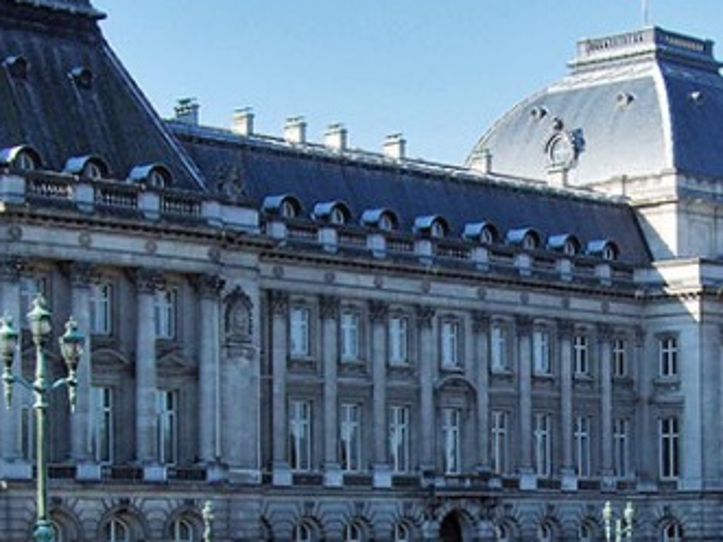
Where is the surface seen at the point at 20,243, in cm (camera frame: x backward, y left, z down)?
(-7821, 924, -75)

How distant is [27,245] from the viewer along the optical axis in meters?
78.4

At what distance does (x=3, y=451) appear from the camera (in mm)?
77471

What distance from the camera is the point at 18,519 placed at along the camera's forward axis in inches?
3042

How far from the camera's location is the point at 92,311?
264 feet

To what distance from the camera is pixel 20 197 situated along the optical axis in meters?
78.3

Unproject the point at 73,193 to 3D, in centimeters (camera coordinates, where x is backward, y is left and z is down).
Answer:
(-7942, 795, -215)

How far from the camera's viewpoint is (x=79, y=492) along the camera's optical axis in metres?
78.8

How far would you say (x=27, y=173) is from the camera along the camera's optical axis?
78682 mm

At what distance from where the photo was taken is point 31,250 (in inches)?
3088

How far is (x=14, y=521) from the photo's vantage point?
77217 mm
